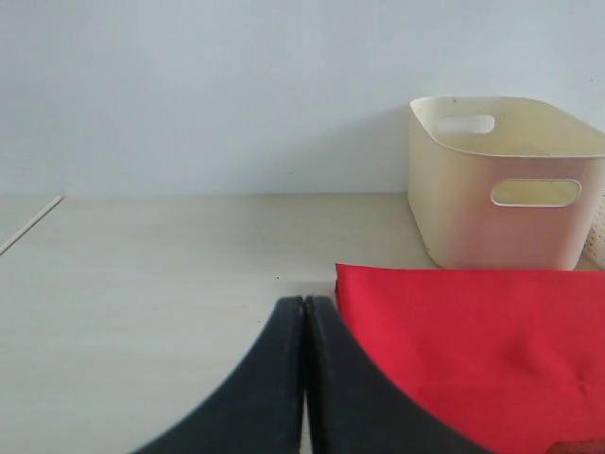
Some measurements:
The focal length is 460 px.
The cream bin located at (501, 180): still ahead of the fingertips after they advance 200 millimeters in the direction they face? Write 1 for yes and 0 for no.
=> 1
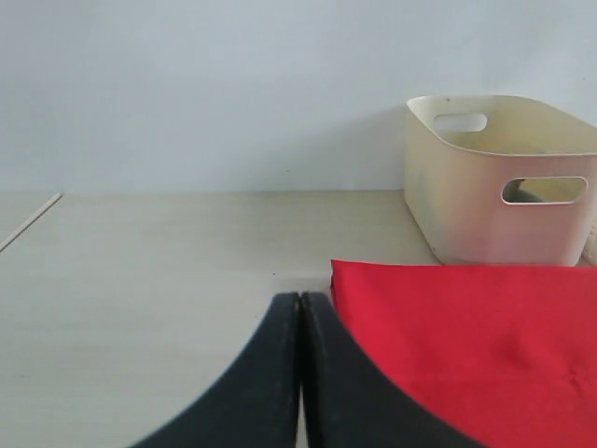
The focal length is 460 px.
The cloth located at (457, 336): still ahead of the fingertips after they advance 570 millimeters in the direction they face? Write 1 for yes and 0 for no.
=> 0
